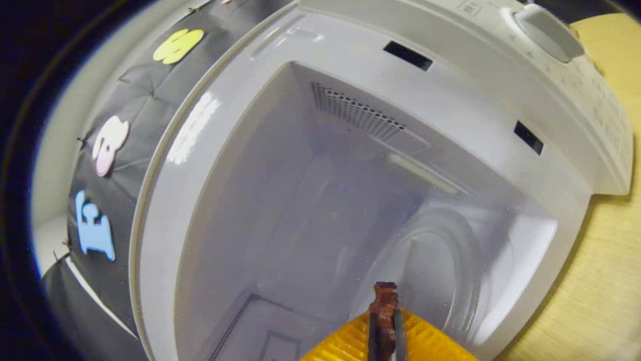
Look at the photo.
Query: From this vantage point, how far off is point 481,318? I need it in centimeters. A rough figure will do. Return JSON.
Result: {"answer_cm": 10}
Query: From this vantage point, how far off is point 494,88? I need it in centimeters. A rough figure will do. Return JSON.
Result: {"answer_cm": 9}
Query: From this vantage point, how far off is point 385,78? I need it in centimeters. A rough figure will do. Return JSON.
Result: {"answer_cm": 10}
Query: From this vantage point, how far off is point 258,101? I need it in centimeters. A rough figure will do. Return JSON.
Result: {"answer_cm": 10}
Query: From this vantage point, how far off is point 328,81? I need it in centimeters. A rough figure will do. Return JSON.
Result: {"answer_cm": 11}
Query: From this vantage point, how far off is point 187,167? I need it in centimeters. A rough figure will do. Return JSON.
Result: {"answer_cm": 10}
